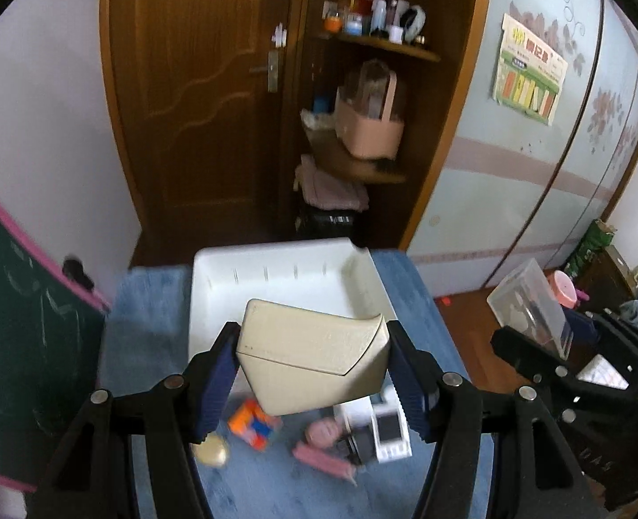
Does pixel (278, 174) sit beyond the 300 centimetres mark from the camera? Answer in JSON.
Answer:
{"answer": false}
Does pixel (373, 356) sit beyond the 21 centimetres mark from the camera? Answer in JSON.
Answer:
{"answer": false}
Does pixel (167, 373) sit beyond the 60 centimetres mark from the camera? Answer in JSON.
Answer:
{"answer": false}
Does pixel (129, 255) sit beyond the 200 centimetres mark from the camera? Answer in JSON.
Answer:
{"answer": false}
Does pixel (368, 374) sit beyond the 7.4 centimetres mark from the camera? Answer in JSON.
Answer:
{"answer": true}
